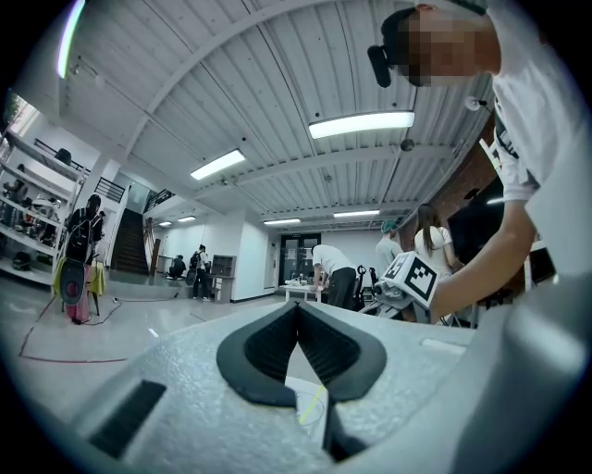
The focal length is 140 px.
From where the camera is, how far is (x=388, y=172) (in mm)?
2502

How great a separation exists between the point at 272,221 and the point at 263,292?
2470 mm

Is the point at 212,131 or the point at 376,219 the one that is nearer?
the point at 212,131

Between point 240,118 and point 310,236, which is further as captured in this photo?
point 310,236

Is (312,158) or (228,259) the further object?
(228,259)

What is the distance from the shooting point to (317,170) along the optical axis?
269.4 centimetres

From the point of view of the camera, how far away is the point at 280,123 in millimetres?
1708

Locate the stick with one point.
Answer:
[313, 405]

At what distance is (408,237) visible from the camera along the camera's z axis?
12.887 ft

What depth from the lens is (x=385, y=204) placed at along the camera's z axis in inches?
141.66

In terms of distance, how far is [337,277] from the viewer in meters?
1.865

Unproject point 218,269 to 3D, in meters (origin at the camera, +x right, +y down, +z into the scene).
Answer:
(-2.330, 1.051, 3.825)

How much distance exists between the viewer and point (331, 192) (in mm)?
3389

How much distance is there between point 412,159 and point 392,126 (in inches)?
56.21

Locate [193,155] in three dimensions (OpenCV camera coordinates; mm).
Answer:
(-2026, -1564, 2179)

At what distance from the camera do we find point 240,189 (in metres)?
3.234

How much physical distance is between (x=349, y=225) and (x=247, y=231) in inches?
128.38

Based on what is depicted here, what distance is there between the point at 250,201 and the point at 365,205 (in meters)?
3.353
